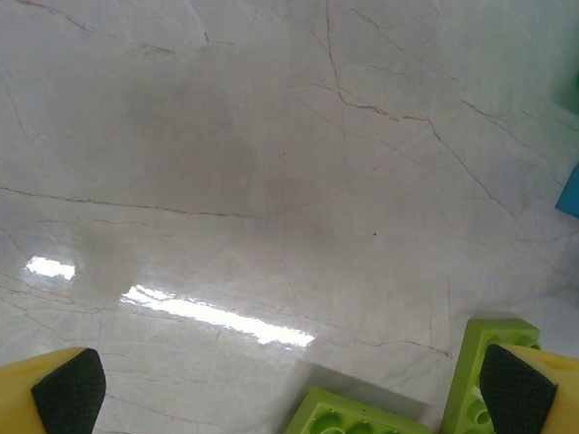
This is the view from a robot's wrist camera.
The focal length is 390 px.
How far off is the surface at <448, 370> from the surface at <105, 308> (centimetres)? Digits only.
14.7
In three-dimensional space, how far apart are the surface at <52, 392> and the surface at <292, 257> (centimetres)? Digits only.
8.5
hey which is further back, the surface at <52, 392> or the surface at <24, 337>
surface at <24, 337>
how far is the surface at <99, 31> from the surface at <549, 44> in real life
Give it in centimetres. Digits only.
16.0
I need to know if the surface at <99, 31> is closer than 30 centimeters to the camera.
Yep.
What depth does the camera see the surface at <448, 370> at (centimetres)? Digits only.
17.4
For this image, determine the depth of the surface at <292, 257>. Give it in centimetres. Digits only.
14.2
